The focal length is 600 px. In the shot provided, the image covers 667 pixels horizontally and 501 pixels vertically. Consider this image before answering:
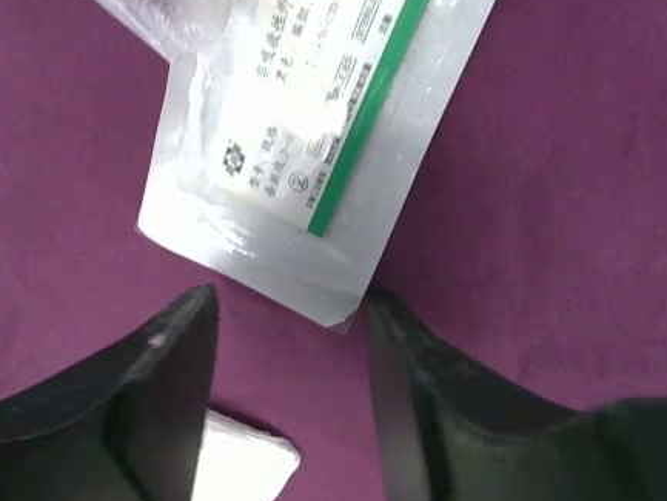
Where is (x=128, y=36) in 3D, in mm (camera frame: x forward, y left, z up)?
(130, 45, 47)

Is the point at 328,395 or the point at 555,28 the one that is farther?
the point at 328,395

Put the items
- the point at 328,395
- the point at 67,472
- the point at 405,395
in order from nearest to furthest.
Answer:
the point at 67,472 → the point at 405,395 → the point at 328,395

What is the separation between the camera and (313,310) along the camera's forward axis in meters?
0.149

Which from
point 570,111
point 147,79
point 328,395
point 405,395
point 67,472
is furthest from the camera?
point 328,395

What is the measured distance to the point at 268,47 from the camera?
120 mm

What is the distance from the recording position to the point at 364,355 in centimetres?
15.7

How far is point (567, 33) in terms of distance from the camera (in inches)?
4.22

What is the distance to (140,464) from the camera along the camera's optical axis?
8.9 cm

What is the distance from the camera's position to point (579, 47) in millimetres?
108

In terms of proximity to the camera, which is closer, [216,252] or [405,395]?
[405,395]

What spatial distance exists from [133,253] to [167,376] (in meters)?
0.067

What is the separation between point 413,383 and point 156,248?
0.094m

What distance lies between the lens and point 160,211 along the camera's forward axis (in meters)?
0.151

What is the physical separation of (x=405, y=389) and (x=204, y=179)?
0.074 meters

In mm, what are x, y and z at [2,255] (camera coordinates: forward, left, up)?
(178, 100, -1)

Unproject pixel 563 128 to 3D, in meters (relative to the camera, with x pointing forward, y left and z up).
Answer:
(0.116, -0.044, 0.023)

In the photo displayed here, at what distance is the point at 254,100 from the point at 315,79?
1.5 cm

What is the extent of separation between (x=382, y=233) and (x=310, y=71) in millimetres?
39

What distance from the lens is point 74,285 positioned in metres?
0.175

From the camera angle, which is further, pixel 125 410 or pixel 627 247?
pixel 627 247

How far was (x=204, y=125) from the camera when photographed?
13.4 cm
